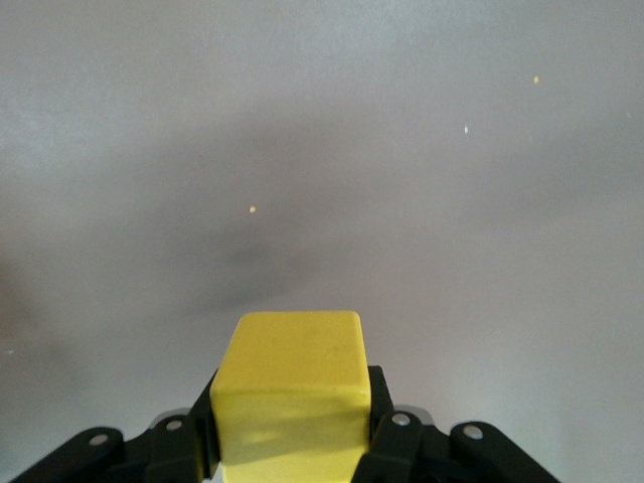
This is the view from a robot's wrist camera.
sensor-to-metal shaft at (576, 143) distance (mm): metal shaft not visible
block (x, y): (293, 387)
